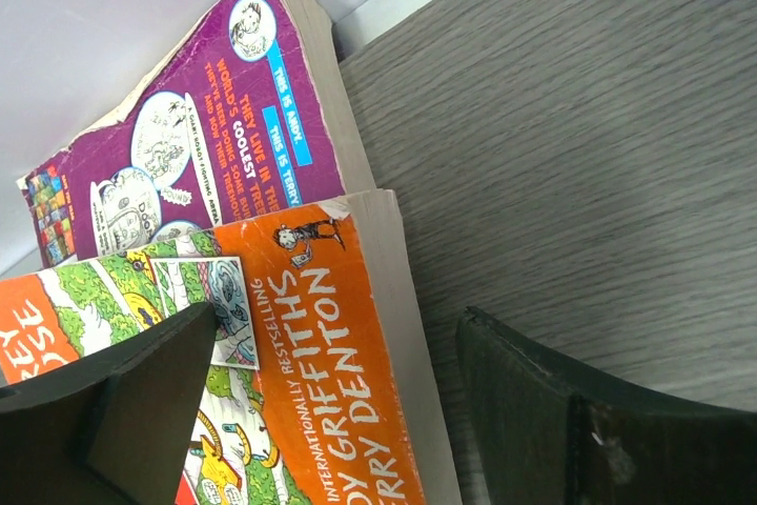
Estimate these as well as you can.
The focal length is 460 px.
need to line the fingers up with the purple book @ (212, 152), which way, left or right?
left
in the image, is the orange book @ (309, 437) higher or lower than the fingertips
lower
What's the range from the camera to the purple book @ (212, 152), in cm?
18.5
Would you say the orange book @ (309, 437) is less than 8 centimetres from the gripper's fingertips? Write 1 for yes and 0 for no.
1
